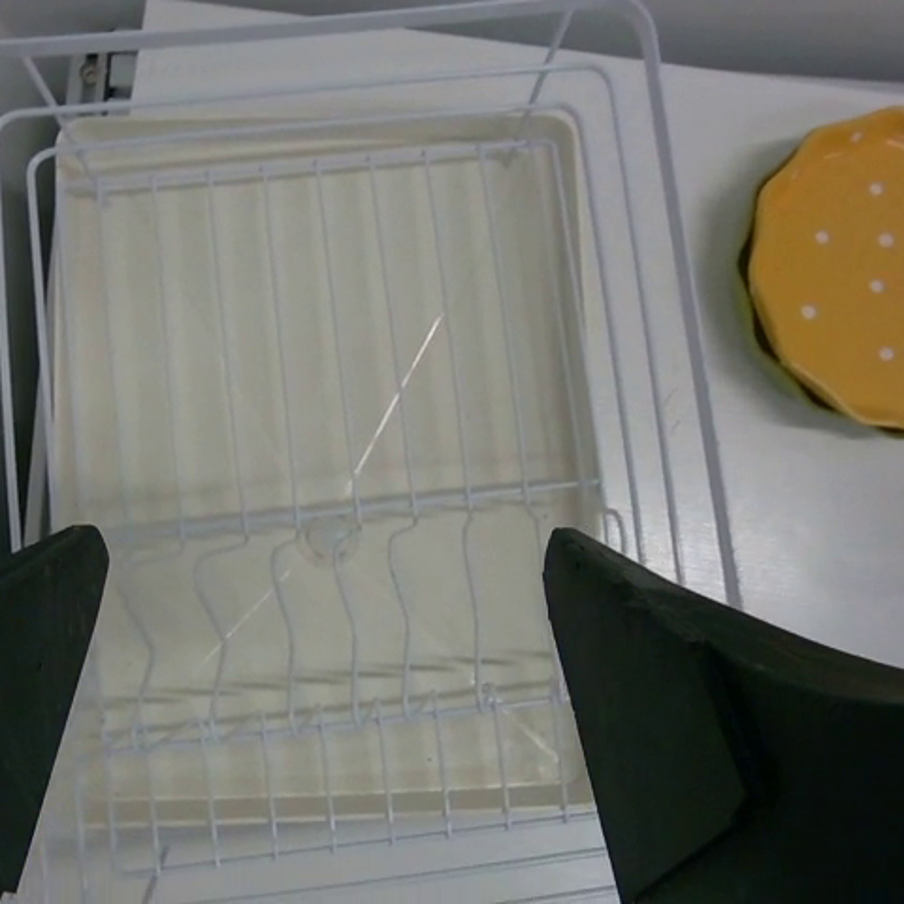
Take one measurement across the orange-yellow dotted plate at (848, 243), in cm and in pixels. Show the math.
True size: about 17.3 cm
Edges: (847, 121), (847, 413)
Size in pixels = 413 - 121 = 292 px
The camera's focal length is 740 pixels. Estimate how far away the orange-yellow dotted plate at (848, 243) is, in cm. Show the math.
Distance = focal length * true size / size in pixels = 740 * 17.3 / 292 = 43.8 cm
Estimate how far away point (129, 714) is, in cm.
39.7
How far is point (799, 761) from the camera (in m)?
0.065
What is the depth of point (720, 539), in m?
0.427
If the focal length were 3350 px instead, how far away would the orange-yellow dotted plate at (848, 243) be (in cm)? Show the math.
Distance = focal length * true size / size in pixels = 3350 * 17.3 / 292 = 198.5 cm
